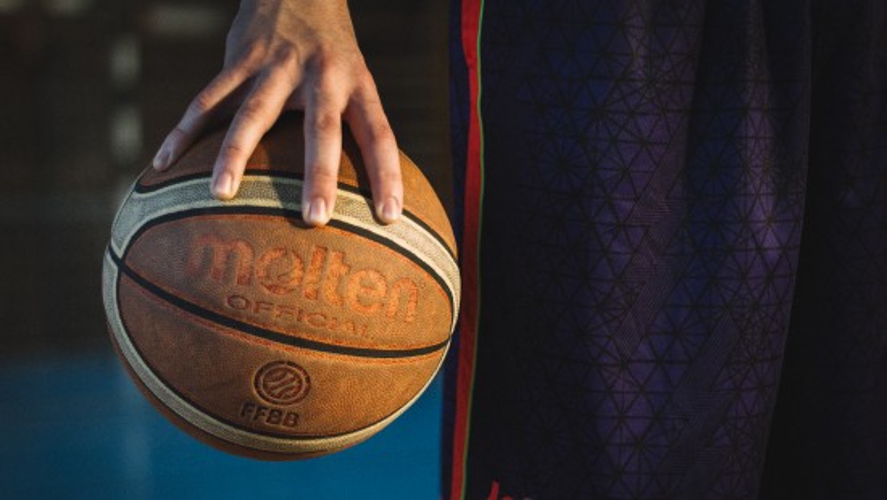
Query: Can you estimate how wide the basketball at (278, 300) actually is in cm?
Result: 24.3 cm
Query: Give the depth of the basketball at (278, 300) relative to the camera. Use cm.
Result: 116.0 cm
